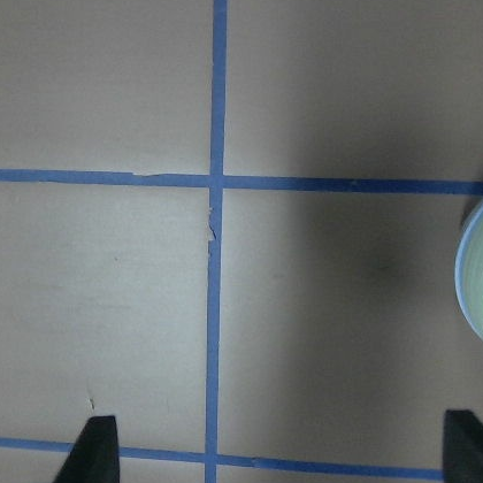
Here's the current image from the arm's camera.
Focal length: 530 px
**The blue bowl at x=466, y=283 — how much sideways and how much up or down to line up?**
Right: 0.129 m; up: 0.007 m

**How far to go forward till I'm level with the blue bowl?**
0.173 m

